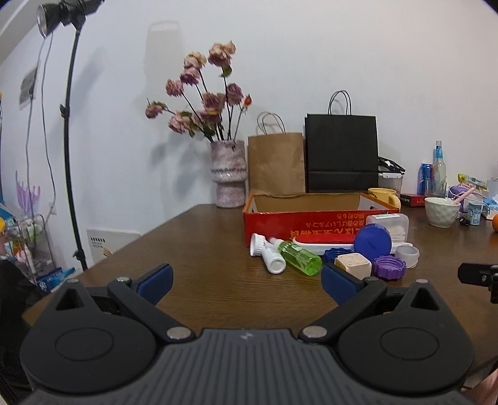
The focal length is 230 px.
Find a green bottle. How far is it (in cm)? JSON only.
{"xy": [307, 262], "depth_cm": 32.3}
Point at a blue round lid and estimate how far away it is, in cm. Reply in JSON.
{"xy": [372, 244], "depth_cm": 33.4}
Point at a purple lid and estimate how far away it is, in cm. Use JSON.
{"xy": [388, 267], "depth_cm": 28.1}
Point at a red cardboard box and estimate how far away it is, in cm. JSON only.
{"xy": [284, 217], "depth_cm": 43.0}
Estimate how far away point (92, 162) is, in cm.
103.1
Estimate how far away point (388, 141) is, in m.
0.777
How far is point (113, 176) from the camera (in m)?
1.022
